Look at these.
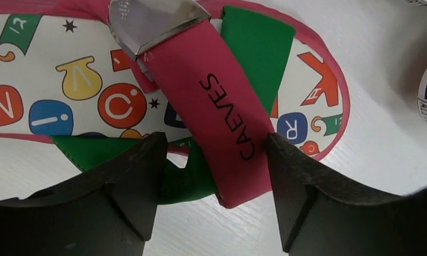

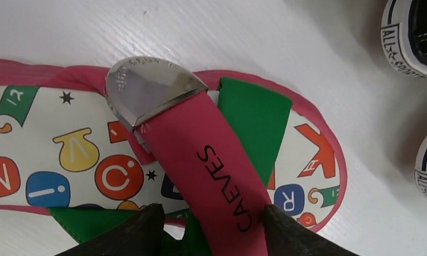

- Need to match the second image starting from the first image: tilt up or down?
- Up.
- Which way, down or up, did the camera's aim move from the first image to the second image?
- Up.
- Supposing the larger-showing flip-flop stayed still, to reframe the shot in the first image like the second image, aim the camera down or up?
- Up.
